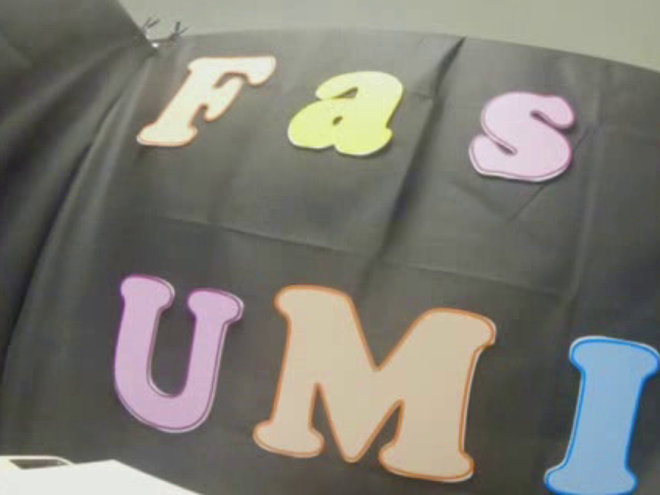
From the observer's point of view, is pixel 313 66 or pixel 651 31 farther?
pixel 651 31

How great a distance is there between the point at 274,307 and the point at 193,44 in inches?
37.26

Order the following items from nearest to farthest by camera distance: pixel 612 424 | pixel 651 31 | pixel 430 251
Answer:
pixel 612 424
pixel 430 251
pixel 651 31

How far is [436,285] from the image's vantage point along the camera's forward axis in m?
0.809

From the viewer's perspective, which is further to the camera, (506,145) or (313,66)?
(313,66)

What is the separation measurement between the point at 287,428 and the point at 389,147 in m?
0.607

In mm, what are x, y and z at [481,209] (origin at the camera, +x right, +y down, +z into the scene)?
(264, -79, 851)

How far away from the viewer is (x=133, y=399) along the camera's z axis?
0.882 meters

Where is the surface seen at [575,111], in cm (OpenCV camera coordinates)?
(47.1, -33.5, 90.0)

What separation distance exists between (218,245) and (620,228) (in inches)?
29.28

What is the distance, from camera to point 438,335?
2.541ft

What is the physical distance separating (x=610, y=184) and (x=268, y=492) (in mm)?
878

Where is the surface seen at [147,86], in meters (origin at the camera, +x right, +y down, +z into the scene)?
(-0.539, -0.500, 1.246)

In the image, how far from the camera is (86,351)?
947mm

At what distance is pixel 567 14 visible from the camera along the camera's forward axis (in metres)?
1.835

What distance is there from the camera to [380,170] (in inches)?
36.63

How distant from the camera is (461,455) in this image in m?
0.695

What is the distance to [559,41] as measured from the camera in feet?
6.552

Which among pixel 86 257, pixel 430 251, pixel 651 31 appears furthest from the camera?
pixel 651 31

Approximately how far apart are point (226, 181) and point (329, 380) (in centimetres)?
50.2

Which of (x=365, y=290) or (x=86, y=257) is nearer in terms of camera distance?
(x=365, y=290)

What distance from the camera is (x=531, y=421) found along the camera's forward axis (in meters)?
0.693

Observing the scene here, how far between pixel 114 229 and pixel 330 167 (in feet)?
1.667
